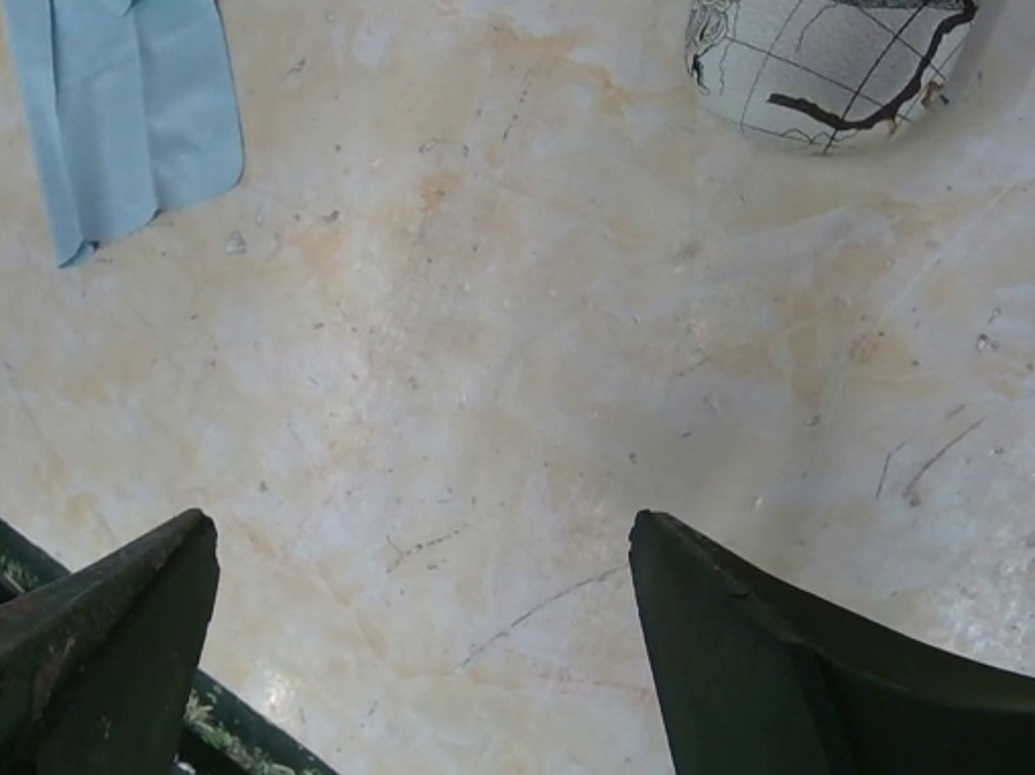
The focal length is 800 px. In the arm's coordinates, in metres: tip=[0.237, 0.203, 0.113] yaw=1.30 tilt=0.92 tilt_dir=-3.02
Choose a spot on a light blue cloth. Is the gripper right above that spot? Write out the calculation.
Light blue cloth: pixel (112, 25)
Where the gripper would land: (585, 470)
Gap right in the image ~ -0.188 m
Gap up in the image ~ 0.166 m
Image right, in the arm's axes = (cos(yaw), sin(yaw)) = (cos(1.30), sin(1.30)) = (0.267, 0.964)
Image up, in the arm's axes = (-sin(yaw), cos(yaw)) = (-0.964, 0.267)
Move = gap right * image right + gap up * image up = -0.188 * (0.267, 0.964) + 0.166 * (-0.964, 0.267) = (-0.210, -0.137) m
New position = tip + move = (0.237, 0.203) + (-0.210, -0.137) = (0.027, 0.066) m
Distance to move = sqrt((-0.210)**2 + (-0.137)**2) = 0.251 m
Lined up (within 0.02 m)? 0.251 >= 0.02, so no
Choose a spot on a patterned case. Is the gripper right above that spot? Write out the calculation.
Patterned case: pixel (826, 25)
Where the gripper would land: (585, 470)
Gap right in the image ~ 0.065 m
Gap up in the image ~ 0.105 m
Image right, in the arm's axes = (cos(yaw), sin(yaw)) = (cos(1.30), sin(1.30)) = (0.267, 0.964)
Image up, in the arm's axes = (-sin(yaw), cos(yaw)) = (-0.964, 0.267)
Move = gap right * image right + gap up * image up = 0.065 * (0.267, 0.964) + 0.105 * (-0.964, 0.267) = (-0.084, 0.091) m
New position = tip + move = (0.237, 0.203) + (-0.084, 0.091) = (0.153, 0.294) m
Distance to move = sqrt((-0.084)**2 + 0.091**2) = 0.124 m
Lined up (within 0.02 m)? 0.124 >= 0.02, so no
